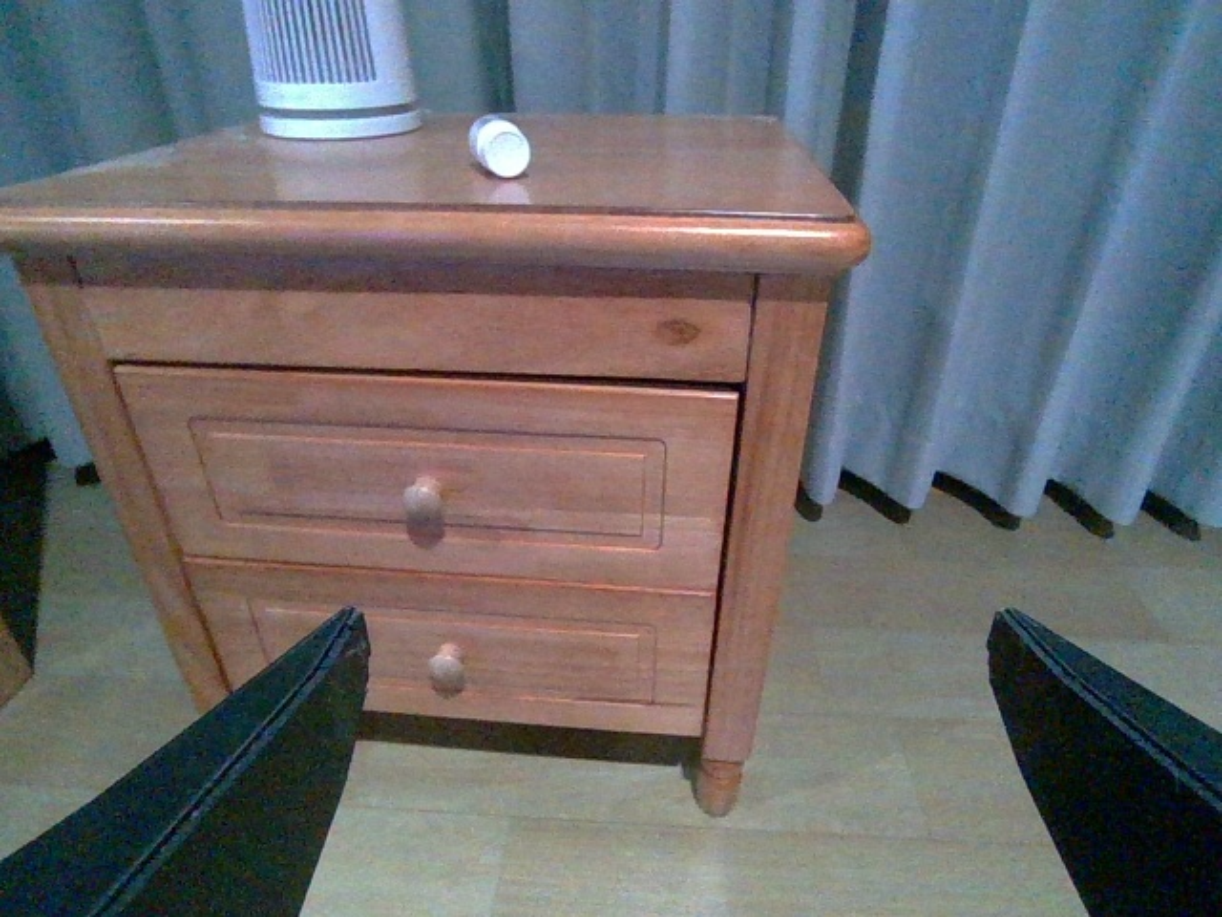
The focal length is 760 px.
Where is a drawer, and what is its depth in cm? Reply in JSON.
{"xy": [443, 476], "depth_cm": 48.8}
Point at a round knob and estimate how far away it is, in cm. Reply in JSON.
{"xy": [447, 677], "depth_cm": 57.9}
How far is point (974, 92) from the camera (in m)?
0.785
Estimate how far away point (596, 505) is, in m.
0.486
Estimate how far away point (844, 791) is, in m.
0.677
